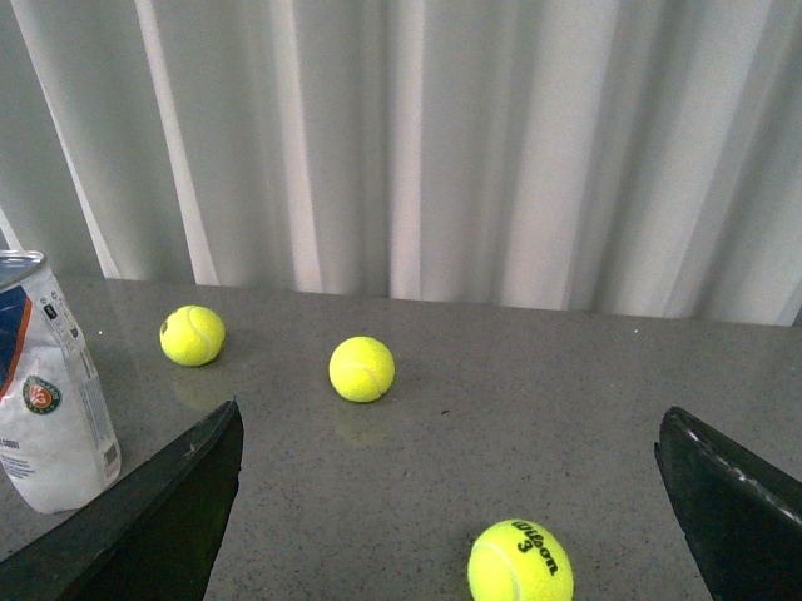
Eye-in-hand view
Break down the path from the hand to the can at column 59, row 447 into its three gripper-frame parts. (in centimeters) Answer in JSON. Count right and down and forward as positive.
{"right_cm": -25.7, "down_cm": 19.9, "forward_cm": 18.3}

